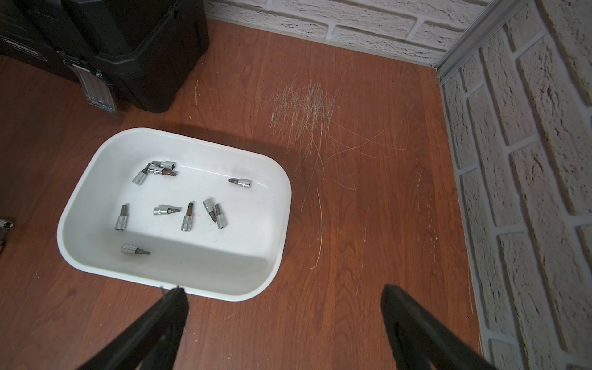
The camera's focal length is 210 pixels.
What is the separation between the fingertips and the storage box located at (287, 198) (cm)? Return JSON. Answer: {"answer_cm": 17.1}
